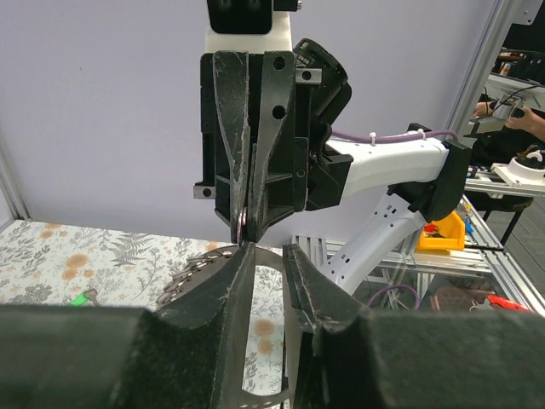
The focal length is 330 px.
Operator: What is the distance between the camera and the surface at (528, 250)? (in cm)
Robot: about 229.5 cm
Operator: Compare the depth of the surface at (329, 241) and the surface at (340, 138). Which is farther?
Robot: the surface at (329, 241)
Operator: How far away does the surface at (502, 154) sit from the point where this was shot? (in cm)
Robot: about 128.3 cm
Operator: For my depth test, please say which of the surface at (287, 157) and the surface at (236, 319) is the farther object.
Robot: the surface at (287, 157)
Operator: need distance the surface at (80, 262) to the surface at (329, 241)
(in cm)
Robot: about 59.9 cm
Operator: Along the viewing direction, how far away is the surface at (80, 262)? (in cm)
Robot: about 73.9 cm
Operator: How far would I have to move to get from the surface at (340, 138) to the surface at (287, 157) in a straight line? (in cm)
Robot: about 22.9 cm
